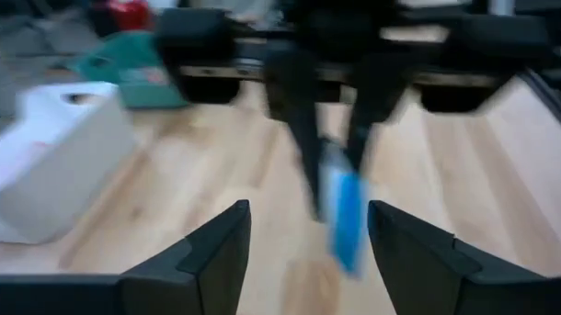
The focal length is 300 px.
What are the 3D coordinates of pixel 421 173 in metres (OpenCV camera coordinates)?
(0.145, 0.016, 0.303)

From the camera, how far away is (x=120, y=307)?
36 millimetres

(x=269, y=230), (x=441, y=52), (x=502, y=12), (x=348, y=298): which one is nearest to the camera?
(x=441, y=52)

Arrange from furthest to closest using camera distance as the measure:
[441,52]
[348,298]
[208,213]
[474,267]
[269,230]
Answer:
1. [208,213]
2. [269,230]
3. [348,298]
4. [441,52]
5. [474,267]

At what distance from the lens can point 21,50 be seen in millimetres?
3636

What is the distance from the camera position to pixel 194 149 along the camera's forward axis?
15.27 inches

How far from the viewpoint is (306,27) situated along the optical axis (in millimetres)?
146

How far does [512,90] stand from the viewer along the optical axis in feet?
1.273

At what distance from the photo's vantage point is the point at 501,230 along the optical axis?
24.4cm

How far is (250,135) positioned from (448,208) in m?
0.242

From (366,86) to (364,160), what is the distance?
34mm

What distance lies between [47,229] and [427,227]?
1.148 ft

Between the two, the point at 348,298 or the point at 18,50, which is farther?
the point at 18,50

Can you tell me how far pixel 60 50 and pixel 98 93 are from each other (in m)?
4.073

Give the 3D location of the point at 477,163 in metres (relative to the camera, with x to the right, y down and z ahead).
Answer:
(0.202, 0.007, 0.301)

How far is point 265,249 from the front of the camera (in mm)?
263

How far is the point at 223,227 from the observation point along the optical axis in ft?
0.266

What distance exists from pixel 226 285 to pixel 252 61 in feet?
0.381

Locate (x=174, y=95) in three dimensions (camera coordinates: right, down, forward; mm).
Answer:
(-158, -92, 444)

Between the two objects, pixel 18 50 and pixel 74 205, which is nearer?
pixel 74 205

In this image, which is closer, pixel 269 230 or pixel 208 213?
pixel 269 230

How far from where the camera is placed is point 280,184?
0.320 meters

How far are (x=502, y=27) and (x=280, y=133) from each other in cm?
27.5
